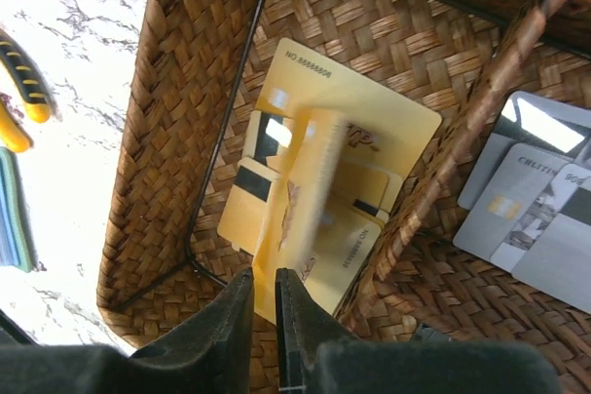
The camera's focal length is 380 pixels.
To centre the grey credit card @ (546,124) in view, should the wrist camera pan left or right?
right
Which image half, right or left, should the arm drop a lid in so it shares a side with the grey credit card @ (546,124)?
right
